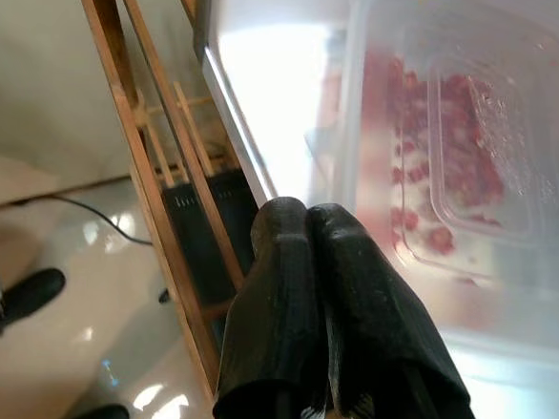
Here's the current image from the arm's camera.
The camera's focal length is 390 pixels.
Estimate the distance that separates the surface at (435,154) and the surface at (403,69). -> 46 mm
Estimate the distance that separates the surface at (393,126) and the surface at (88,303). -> 718 mm
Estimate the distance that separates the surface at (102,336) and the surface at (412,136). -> 712 mm
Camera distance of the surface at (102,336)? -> 708 mm
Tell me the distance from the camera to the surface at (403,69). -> 181 mm
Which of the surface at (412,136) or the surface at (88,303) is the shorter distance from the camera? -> the surface at (412,136)
